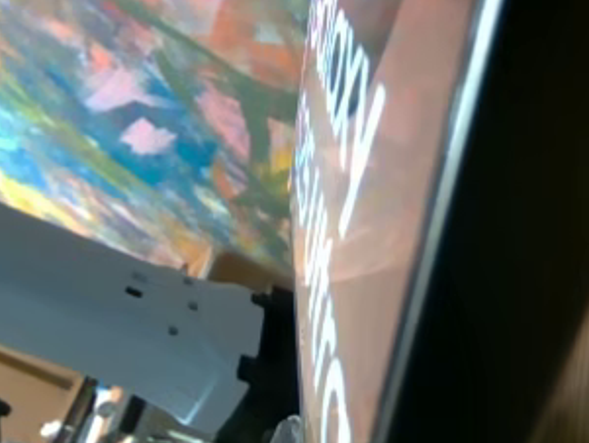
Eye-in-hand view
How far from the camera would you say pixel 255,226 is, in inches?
58.4 inches
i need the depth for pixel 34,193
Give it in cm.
173.2 centimetres
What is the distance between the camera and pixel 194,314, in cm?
31.0 centimetres
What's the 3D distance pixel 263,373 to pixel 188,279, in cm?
6.0 centimetres
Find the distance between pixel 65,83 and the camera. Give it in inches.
49.5 inches
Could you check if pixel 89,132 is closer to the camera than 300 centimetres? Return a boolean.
True
